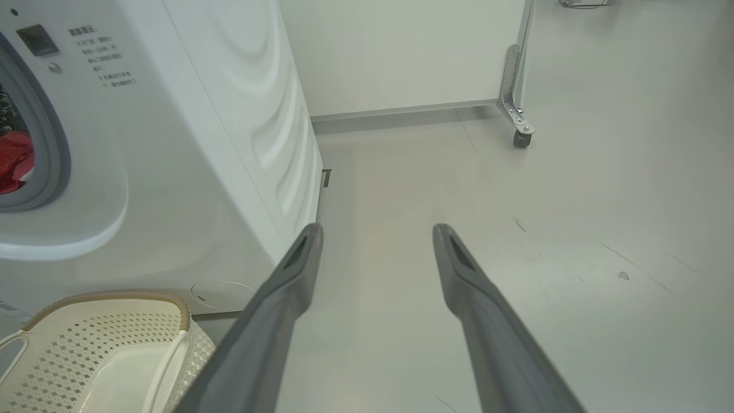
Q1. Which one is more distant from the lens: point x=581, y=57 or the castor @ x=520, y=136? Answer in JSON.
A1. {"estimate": "point x=581, y=57"}

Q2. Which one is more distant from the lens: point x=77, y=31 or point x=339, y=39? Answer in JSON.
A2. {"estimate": "point x=339, y=39"}

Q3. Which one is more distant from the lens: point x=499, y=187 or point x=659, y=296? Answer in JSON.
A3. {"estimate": "point x=499, y=187"}

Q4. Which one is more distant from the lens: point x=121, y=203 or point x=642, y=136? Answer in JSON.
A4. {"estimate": "point x=642, y=136"}

